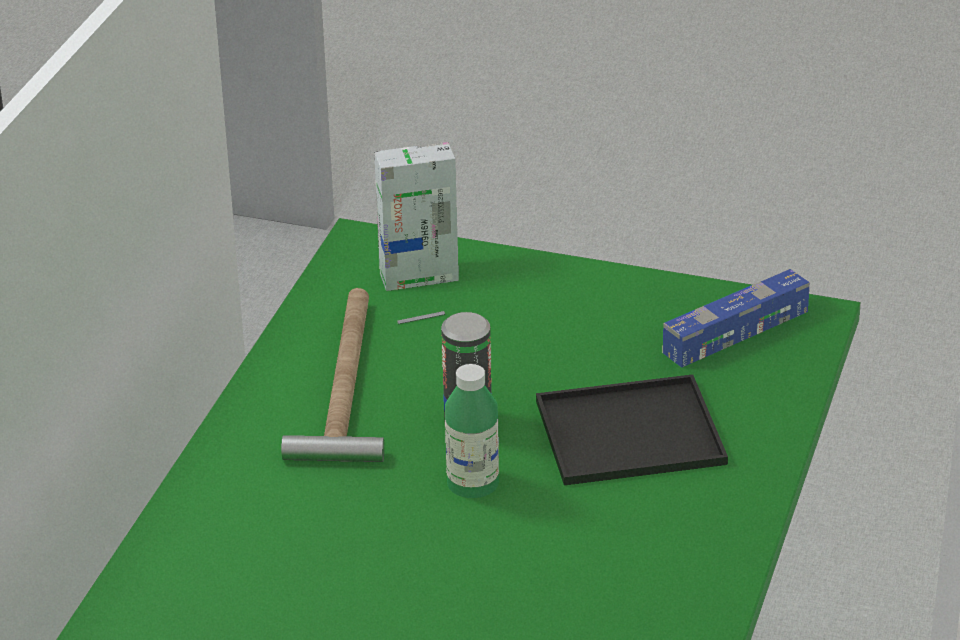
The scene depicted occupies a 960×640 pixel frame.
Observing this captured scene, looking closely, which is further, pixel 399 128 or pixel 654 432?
pixel 399 128

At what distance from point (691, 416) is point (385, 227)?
442 millimetres

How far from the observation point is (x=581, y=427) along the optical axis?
2780 millimetres

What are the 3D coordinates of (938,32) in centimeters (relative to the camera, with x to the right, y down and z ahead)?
(95.0, -59.6, 519.7)

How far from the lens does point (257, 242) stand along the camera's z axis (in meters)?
4.586

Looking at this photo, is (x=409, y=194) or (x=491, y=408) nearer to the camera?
(x=491, y=408)

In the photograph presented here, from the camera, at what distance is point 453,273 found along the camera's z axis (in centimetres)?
301.9

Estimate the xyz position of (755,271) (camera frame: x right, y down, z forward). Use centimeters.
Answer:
(49.3, -8.7, 448.2)

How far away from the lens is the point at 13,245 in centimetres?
261.9

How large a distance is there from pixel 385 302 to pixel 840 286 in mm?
1630

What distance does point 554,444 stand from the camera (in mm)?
2742

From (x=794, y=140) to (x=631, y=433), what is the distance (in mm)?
2180

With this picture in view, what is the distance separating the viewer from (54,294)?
2.736 m

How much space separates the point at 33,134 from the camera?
2.622m

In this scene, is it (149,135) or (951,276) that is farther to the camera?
(951,276)

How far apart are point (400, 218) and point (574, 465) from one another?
1.352 ft

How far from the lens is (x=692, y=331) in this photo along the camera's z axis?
2.858 m
